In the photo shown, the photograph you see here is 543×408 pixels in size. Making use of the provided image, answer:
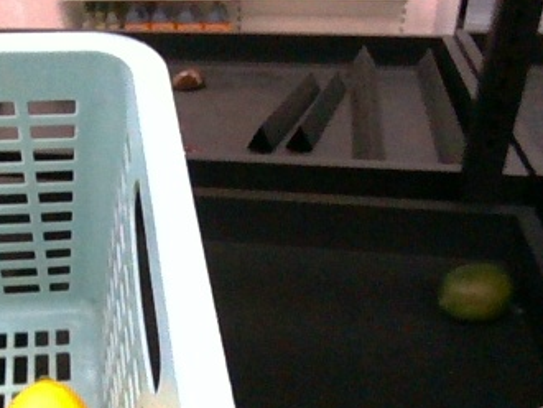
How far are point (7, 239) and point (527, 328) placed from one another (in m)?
0.596

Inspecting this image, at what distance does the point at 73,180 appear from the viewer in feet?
1.179

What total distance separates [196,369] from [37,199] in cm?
20.2

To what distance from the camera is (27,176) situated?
13.92 inches

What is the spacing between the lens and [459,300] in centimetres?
76.0

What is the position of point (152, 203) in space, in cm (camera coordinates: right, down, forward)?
(-4.7, 0.0, 25.5)

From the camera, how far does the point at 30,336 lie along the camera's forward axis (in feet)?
1.303

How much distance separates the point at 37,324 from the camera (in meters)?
0.405

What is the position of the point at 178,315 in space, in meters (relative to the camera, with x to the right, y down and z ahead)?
(-0.031, 0.037, 0.216)

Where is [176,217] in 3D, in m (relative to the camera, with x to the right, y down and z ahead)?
(-0.036, 0.005, 0.248)

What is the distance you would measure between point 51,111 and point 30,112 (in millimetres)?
11

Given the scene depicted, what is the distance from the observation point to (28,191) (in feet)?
1.176

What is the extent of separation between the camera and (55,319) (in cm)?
40.9

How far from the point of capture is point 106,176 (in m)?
0.356

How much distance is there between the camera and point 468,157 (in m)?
0.895

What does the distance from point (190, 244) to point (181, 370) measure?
0.178 ft
